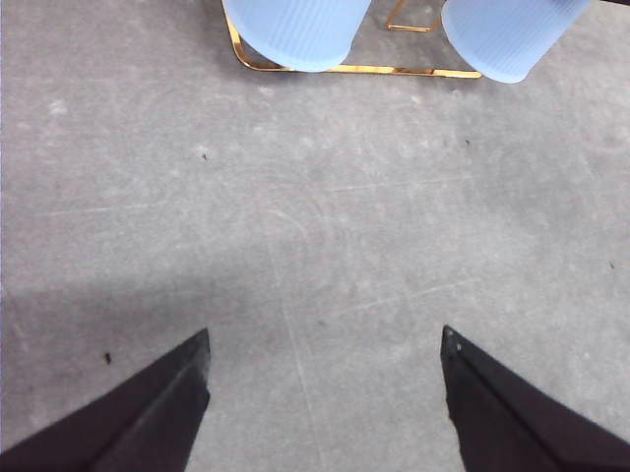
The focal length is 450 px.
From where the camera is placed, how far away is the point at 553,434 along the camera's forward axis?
7.7cm

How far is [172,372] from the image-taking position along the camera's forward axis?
0.099 meters

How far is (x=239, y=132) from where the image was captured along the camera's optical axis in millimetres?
288

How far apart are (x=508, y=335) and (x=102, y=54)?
32.1 centimetres

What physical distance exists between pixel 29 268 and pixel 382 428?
202mm

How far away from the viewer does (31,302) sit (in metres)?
0.210

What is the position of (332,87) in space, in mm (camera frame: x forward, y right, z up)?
(333, 3, 110)

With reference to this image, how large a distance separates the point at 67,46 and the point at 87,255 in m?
0.128

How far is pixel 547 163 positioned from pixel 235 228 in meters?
0.293

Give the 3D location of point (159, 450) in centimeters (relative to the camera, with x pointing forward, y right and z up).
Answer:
(9.2, -3.4, -4.4)

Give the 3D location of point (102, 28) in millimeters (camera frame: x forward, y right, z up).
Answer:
(274, -137, 127)

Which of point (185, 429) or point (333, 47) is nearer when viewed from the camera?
point (185, 429)

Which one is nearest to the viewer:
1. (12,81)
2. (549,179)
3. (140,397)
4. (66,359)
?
(140,397)

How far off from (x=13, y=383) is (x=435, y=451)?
0.222 meters

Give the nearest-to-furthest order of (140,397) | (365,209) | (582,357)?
(140,397)
(365,209)
(582,357)

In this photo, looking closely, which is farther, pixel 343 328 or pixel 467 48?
pixel 467 48

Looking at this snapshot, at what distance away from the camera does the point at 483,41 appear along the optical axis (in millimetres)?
330

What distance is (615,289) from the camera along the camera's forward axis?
38.1 cm

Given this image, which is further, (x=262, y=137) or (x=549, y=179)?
(x=549, y=179)

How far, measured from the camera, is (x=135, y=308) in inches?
8.94

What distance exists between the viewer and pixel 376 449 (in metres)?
0.252

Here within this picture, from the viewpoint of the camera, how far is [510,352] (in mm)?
313

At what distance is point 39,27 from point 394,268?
10.17 inches
